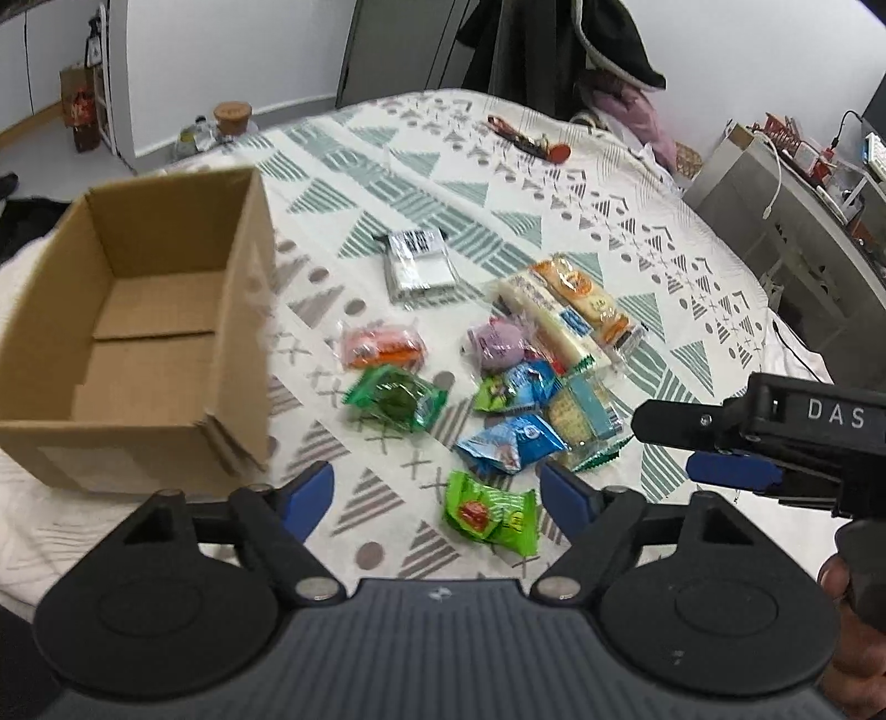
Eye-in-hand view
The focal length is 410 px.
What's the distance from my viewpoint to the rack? 586 mm
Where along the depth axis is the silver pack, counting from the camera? 336 mm
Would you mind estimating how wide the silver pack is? 55 mm
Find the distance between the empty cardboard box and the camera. 247 mm
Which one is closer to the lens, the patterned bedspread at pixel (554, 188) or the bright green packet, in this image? the bright green packet
